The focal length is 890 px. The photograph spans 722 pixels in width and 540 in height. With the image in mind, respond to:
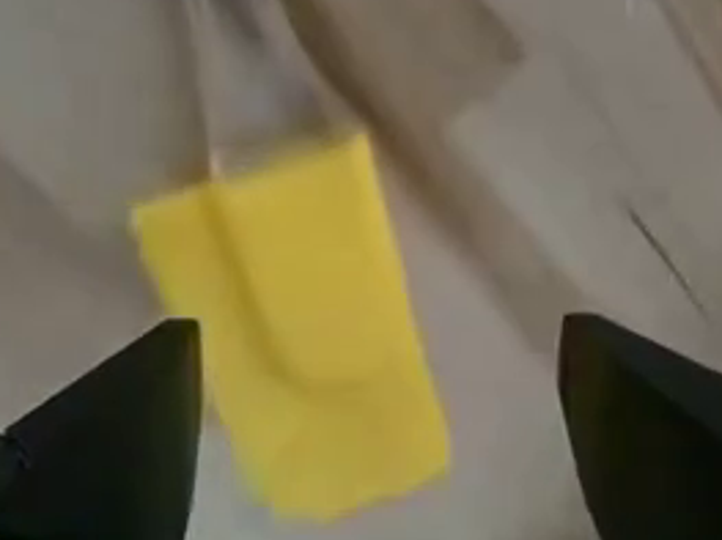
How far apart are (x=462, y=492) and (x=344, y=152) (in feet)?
0.211

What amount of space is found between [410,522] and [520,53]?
78mm

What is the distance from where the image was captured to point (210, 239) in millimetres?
114

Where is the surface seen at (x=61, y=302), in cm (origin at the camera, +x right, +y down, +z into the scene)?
(-4.0, 0.4, 11.9)

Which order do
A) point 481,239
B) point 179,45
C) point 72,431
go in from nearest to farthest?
point 72,431
point 179,45
point 481,239

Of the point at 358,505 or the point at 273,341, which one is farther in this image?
the point at 358,505

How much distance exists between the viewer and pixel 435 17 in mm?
110

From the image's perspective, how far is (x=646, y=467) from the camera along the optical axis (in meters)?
0.087

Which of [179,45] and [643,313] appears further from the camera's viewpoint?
[643,313]

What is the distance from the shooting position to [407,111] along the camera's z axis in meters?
0.116

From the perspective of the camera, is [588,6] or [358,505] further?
[358,505]

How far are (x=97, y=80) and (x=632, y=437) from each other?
72 millimetres

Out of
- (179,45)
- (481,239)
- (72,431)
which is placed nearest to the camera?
(72,431)

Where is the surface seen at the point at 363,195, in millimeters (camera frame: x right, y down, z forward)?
(0, -10, 114)

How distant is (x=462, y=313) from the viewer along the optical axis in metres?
0.132

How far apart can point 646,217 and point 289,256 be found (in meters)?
0.052

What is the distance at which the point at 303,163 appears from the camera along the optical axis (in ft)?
0.367

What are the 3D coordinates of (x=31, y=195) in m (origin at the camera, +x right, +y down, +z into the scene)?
(-0.042, -0.009, 0.112)

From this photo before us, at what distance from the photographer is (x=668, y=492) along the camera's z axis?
0.273 ft

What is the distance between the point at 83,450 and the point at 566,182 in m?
0.078

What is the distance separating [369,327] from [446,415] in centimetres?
2.5

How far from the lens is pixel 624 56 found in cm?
11.8

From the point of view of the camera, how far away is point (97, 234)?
0.116m
